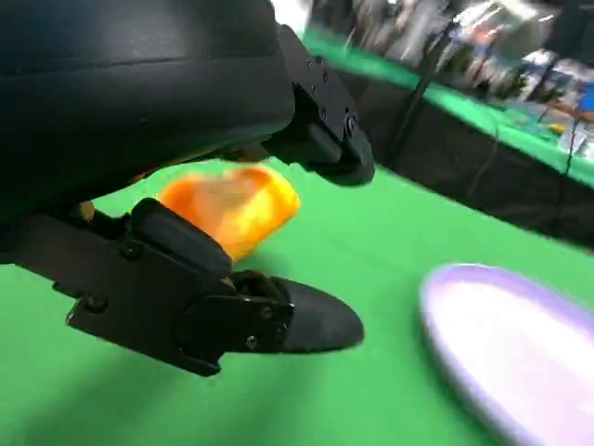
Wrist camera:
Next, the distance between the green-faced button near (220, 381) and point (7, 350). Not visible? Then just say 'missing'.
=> missing
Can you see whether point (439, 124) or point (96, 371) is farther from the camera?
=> point (439, 124)
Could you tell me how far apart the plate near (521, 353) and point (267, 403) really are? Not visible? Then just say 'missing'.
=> approx. 196 mm
